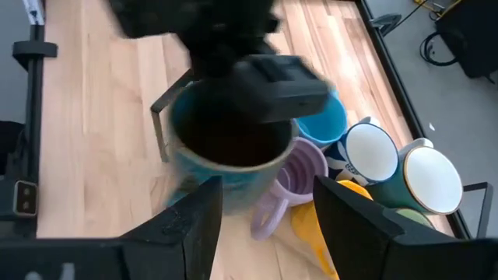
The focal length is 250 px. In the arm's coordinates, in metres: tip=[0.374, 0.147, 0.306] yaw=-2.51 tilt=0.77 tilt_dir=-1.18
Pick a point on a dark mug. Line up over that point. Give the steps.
Dark mug: pixel (226, 144)
Spot straight below the gripper: (208, 226)
Error right in the image ≈ -0.004 m
Error up in the image ≈ 0.065 m
Image right, in the arm's axes = (cos(yaw), sin(yaw)) = (cos(-2.51), sin(-2.51)) = (-0.807, -0.590)
Image up, in the arm's axes = (-sin(yaw), cos(yaw)) = (0.590, -0.807)
Move = error right * image right + error up * image up = -0.004 * (-0.807, -0.590) + 0.065 * (0.590, -0.807) = (0.042, -0.050) m
Goal = tip + move = (0.374, 0.147) + (0.042, -0.050) = (0.416, 0.097) m
Distance to move = sqrt(0.042^2 + (-0.050)^2) = 0.065 m
Lined up to begin with (within 0.02 m)? 0.065 >= 0.02, so no
